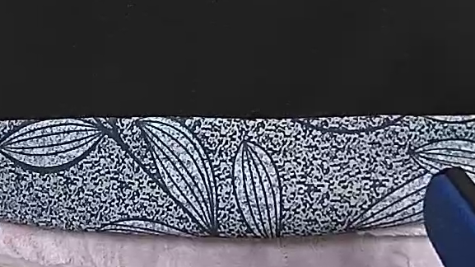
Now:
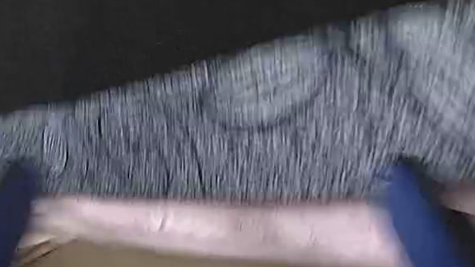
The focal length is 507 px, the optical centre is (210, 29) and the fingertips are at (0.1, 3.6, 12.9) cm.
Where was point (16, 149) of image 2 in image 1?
out of view
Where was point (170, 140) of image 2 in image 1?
out of view
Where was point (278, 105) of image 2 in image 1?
[58, 155]
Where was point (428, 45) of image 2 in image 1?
[170, 136]
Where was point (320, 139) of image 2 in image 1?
[85, 186]
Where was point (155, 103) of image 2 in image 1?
out of view
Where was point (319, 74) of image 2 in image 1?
[91, 140]
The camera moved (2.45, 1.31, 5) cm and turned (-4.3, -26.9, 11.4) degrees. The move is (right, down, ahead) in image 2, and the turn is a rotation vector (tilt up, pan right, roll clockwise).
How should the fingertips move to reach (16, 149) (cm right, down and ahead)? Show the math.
In image 1: out of view, so can't triangulate
Depth ≈ 25.2 cm
Right of the camera ≈ -10.4 cm
Down from the camera ≈ 6.4 cm
From the fingertips = (right, down, depth) − fingertips = (-10.4, 6.4, 25.2) − (0.1, 3.6, 12.9) = (-10.5, 2.8, 12.3) cm
Between the fingers? no
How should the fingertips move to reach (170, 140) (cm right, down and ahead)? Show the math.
In image 1: out of view, so can't triangulate
Depth ≈ 18.0 cm
Right of the camera = (x − centre x) × depth / focal length = (170 − 210) × 18.0 / 507 = -1.4 cm
Down from the camera = (y − centre y) × depth / focal length = (140 − 29) × 18.0 / 507 = 3.9 cm
From the fingertips = (right, down, depth) − fingertips = (-1.4, 3.9, 18.0) − (0.1, 3.6, 12.9) = (-1.5, 0.3, 5.1) cm
Between the fingers? no
